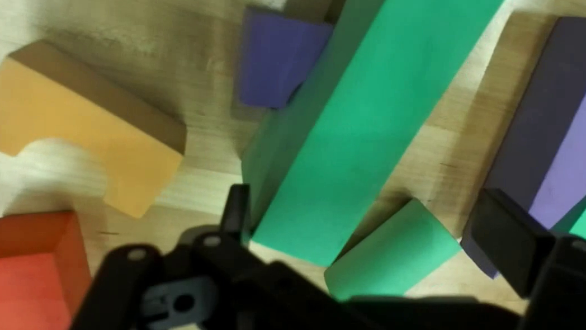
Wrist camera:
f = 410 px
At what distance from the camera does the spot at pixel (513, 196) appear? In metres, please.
About 0.238 m from the camera.
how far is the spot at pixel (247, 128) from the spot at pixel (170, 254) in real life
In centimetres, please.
I'd say 11.0 cm.
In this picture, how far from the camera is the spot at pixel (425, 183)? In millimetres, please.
It's about 255 mm away.
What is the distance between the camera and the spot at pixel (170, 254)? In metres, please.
Estimated at 0.116 m.
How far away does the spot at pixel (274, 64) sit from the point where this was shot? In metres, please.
I'd say 0.166 m.
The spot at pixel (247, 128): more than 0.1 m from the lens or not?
yes
